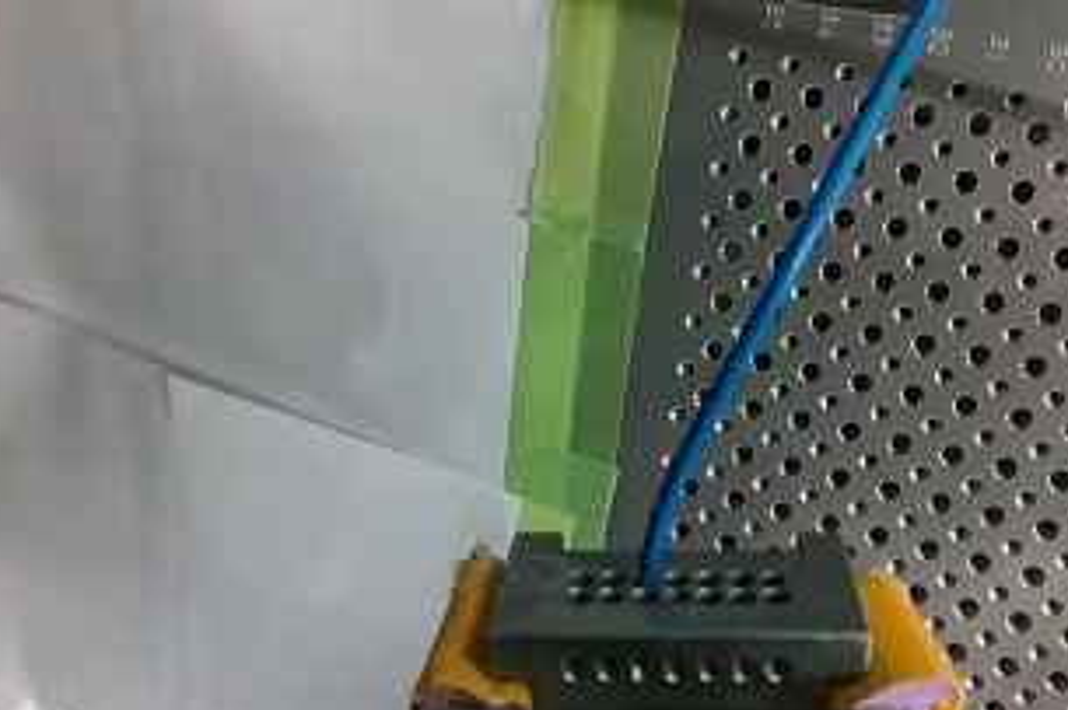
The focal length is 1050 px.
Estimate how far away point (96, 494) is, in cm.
55.7
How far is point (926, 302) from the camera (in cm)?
39.5
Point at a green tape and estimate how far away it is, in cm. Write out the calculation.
Location: (579, 368)
Edge pixels: (530, 259), (638, 274)
Size in the image = √((638 − 530)² + (274 − 259)²) = 109 px
Physical size ≈ 4.6 cm
Distance from the camera = focal length × physical size / size in the image = 1050 × 4.6 / 109 = 44.3 cm
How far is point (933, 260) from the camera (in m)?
0.391
